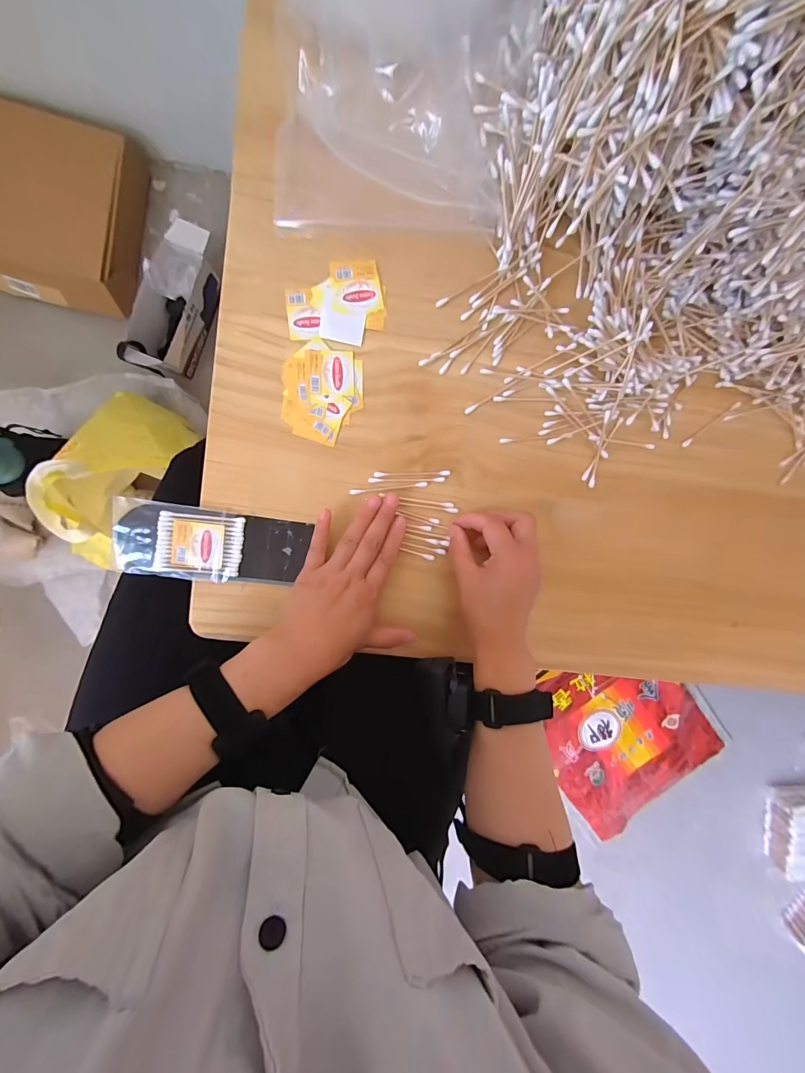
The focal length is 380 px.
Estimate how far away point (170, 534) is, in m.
0.34
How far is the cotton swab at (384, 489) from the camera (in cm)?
35.3
